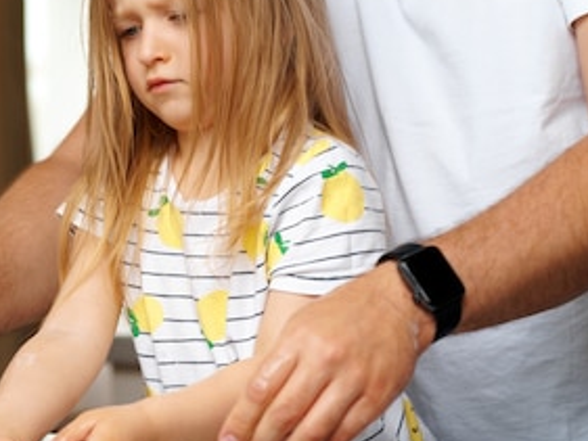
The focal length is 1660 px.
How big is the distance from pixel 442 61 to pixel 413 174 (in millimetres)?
112

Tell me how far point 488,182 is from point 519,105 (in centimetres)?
8

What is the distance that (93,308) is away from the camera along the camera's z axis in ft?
5.24

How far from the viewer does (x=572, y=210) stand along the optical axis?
50.4 inches

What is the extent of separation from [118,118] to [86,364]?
0.24 metres

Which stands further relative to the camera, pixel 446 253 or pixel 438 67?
pixel 438 67

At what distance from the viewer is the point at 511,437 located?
164 centimetres

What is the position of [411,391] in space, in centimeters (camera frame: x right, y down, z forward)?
(12, 17, 167)

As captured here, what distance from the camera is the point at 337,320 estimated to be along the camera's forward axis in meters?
1.09

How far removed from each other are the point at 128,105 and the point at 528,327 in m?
0.44

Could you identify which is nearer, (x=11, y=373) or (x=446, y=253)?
(x=446, y=253)

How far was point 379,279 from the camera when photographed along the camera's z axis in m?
1.15

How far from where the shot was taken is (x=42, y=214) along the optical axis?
171cm

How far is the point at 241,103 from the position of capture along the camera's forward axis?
1.53 metres

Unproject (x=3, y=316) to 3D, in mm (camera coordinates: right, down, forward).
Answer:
(-294, 98, 1668)

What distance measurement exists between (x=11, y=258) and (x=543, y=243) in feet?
2.08

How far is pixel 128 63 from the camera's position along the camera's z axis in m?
1.57

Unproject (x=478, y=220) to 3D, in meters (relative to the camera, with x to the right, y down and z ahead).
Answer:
(0.14, 0.00, 1.26)

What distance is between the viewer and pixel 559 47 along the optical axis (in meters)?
1.55

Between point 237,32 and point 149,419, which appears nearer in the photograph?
point 149,419

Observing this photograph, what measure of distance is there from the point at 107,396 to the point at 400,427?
197 centimetres
